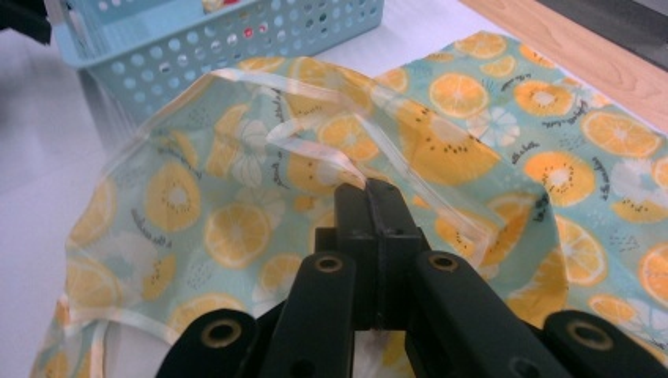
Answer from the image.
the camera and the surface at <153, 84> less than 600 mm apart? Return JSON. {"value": true}
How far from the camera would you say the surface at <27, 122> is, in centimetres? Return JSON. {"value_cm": 32.9}
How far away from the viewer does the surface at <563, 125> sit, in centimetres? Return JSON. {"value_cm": 27.7}
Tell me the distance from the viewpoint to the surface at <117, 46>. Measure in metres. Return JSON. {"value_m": 0.378}
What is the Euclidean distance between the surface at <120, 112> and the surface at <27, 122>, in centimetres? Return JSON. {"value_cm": 9.1}
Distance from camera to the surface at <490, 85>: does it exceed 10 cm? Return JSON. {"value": true}
